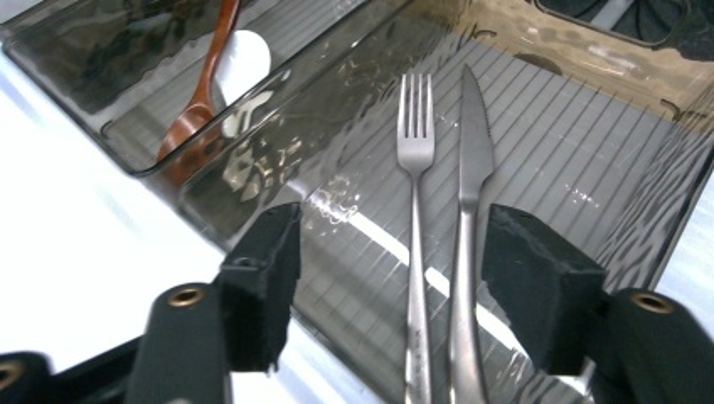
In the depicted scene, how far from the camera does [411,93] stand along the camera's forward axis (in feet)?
0.852

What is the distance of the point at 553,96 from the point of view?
250 mm

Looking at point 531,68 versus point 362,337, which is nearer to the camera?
point 362,337

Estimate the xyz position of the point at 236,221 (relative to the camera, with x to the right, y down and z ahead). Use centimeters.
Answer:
(-7.0, 1.1, 21.4)

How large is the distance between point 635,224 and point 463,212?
0.080 m

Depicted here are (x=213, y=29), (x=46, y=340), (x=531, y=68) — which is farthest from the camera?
(x=213, y=29)

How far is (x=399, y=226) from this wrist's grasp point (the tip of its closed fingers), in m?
0.102

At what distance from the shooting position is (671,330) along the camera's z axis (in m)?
0.056

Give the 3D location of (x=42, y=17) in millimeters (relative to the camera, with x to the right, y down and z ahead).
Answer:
(-197, -116, 229)

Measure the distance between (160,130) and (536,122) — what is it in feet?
0.869

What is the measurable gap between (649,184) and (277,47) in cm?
27.3

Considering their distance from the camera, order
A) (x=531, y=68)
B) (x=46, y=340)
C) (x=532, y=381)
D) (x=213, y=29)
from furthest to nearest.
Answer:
(x=213, y=29), (x=531, y=68), (x=46, y=340), (x=532, y=381)

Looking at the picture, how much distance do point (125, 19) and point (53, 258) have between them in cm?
17.2

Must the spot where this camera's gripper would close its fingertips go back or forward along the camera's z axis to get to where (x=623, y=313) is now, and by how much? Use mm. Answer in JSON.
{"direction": "back", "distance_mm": 52}

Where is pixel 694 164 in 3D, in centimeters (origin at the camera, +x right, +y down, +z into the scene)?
(13.4, -1.5, 14.4)

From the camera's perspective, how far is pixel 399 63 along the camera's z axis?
24.3 centimetres

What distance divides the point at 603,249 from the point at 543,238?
148mm

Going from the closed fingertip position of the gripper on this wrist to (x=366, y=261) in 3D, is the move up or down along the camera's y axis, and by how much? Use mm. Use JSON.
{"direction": "down", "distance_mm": 26}

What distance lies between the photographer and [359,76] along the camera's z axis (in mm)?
220

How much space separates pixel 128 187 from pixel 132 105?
0.263ft

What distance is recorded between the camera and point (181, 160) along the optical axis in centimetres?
15.8

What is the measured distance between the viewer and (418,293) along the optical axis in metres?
0.188

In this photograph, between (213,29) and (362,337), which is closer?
(362,337)

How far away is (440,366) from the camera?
0.176 metres

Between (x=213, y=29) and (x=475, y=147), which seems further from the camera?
(x=213, y=29)

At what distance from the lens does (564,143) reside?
0.755ft

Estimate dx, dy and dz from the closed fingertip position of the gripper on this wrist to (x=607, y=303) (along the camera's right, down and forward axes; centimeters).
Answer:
(3.7, 1.2, -4.6)
